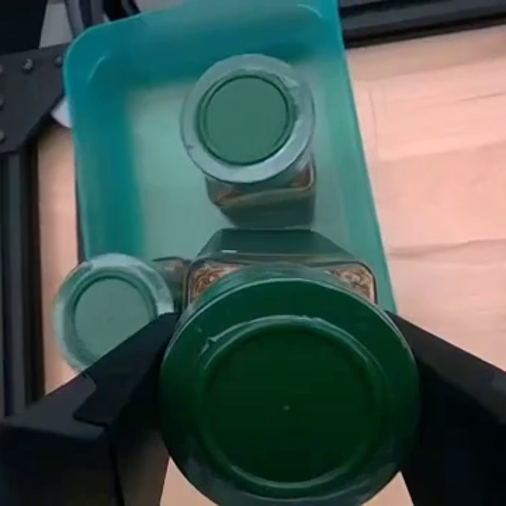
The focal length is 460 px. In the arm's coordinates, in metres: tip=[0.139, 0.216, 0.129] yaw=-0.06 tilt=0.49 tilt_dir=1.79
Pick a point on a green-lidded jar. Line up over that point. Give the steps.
Green-lidded jar: pixel (287, 387)
Going straight down, the gripper lands at: (266, 336)
Gap right in the picture: about 0.005 m
Gap up in the picture: about -0.007 m
Picture right, in the arm's axes = (cos(yaw), sin(yaw)) = (cos(-0.06), sin(-0.06)) = (0.998, -0.060)
Picture up, in the arm's axes = (-sin(yaw), cos(yaw)) = (0.060, 0.998)
Move = gap right * picture right + gap up * picture up = 0.005 * (0.998, -0.060) + (-0.007) * (0.060, 0.998) = (0.005, -0.007) m
Goal = tip + move = (0.139, 0.216) + (0.005, -0.007) = (0.144, 0.209) m
Length of the move = sqrt(0.005^2 + (-0.007)^2) = 0.009 m
Lined up to begin with (within 0.02 m)? 0.009 < 0.02, so yes
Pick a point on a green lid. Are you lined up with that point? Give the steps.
Green lid: pixel (113, 297)
Going straight down, the gripper lands at: (266, 336)
Gap right in the picture: about -0.053 m
Gap up in the picture: about 0.011 m
Picture right, in the arm's axes = (cos(yaw), sin(yaw)) = (cos(-0.06), sin(-0.06)) = (0.998, -0.060)
Picture up, in the arm's axes = (-sin(yaw), cos(yaw)) = (0.060, 0.998)
Move = gap right * picture right + gap up * picture up = -0.053 * (0.998, -0.060) + 0.011 * (0.060, 0.998) = (-0.052, 0.014) m
Goal = tip + move = (0.139, 0.216) + (-0.052, 0.014) = (0.087, 0.230) m
Length of the move = sqrt((-0.052)^2 + 0.014^2) = 0.054 m
Lined up (within 0.02 m)? 0.054 >= 0.02, so no
